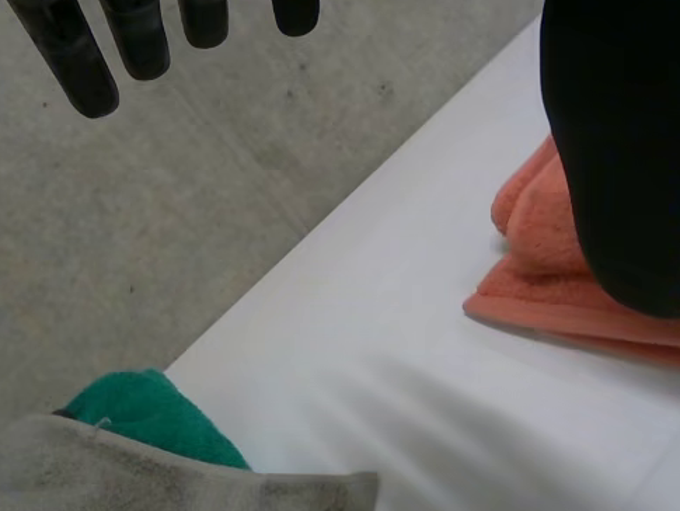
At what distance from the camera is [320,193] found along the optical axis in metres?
0.728

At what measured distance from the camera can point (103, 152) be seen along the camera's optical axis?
61.6 centimetres

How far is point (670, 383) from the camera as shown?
0.744ft

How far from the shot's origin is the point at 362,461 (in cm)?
30.2

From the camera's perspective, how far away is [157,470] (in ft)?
0.988

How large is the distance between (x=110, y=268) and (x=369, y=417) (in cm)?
42.4

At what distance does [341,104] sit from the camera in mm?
728

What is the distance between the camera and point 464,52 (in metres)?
0.798

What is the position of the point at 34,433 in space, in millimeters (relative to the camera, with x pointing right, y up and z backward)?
(-186, -108, -325)

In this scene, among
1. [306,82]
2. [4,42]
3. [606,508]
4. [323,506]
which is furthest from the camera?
[306,82]

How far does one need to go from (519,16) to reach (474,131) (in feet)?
1.112

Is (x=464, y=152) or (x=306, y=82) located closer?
(x=464, y=152)

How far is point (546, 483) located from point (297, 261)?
45.9 centimetres

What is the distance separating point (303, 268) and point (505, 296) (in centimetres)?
32.8

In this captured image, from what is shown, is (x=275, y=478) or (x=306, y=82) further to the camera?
(x=306, y=82)

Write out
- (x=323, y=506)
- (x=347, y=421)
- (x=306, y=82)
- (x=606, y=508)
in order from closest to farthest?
(x=606, y=508)
(x=323, y=506)
(x=347, y=421)
(x=306, y=82)

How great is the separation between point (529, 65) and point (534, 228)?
43.6 centimetres

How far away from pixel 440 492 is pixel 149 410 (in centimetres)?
20.5

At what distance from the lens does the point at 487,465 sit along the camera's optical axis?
250 millimetres

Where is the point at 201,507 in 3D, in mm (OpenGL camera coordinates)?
(-74, -134, -292)

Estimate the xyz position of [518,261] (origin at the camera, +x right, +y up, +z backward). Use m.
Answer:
(0.102, -0.003, -0.323)

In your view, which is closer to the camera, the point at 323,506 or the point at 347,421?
the point at 323,506

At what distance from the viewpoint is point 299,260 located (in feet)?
2.155
